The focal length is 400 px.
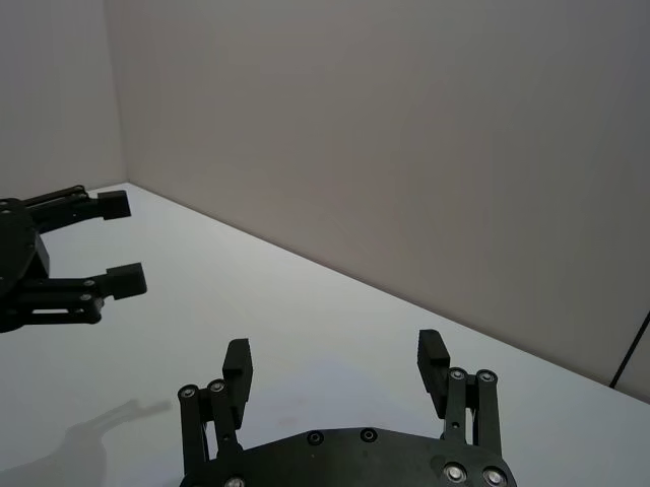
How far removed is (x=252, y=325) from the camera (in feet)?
1.618

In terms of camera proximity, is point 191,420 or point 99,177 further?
point 99,177

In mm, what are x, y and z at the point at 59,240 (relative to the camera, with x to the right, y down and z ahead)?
(-438, -5, 658)

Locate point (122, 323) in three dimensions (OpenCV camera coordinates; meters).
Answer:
(-0.243, 0.096, 0.481)

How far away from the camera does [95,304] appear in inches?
8.71

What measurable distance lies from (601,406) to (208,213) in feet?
2.221

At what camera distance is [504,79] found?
397 millimetres

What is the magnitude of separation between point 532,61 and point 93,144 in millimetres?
846

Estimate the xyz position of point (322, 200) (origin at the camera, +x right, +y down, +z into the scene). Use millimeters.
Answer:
(-1, -65, 596)

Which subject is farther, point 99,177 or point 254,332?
point 99,177

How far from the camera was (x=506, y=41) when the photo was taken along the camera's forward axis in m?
0.384

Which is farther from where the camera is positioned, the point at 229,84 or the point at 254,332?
the point at 229,84

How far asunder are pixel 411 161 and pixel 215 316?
0.311 meters

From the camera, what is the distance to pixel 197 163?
0.753 meters

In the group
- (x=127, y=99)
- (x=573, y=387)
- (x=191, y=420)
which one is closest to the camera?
(x=191, y=420)

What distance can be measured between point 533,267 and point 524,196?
8.2 centimetres

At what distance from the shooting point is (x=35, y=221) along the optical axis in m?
0.256

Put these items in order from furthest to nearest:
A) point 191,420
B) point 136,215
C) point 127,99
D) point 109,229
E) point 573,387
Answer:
point 127,99, point 136,215, point 109,229, point 573,387, point 191,420

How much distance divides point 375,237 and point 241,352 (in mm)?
414

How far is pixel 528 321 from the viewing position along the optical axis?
0.466m

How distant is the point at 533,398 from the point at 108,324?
1.598 ft

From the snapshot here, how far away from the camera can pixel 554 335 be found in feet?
1.488

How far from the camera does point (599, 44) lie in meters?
0.343
